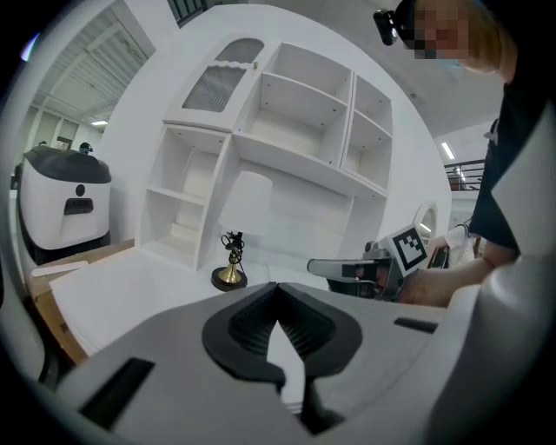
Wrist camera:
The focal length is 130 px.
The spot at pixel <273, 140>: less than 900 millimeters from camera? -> yes
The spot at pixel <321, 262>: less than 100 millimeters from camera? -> no
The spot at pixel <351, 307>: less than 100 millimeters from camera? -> yes
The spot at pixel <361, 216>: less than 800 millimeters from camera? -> yes
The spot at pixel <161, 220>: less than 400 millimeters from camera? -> no
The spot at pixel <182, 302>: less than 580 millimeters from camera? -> yes
